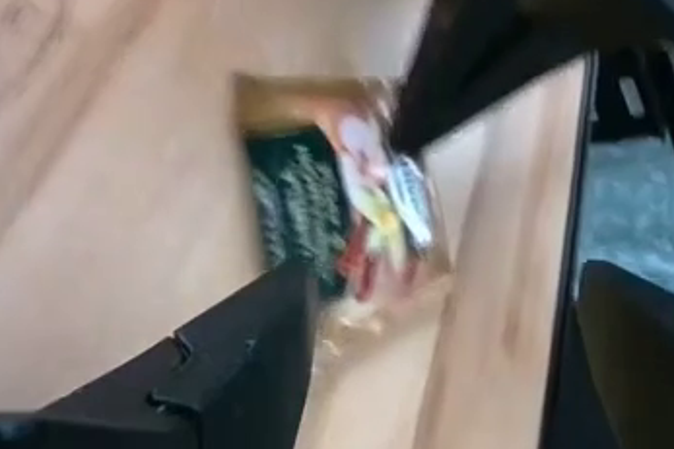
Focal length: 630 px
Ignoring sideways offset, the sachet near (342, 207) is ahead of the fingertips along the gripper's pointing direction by 4.4 cm.
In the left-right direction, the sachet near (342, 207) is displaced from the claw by 2.5 cm to the left.
